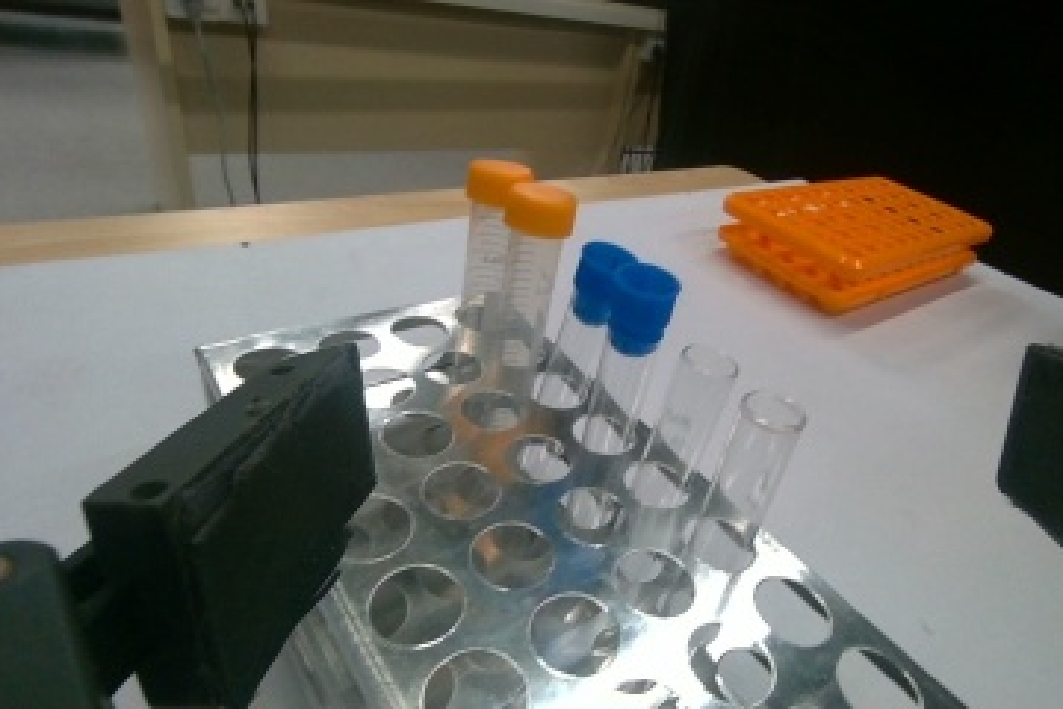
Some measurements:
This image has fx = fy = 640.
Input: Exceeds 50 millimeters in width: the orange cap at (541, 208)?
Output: No.
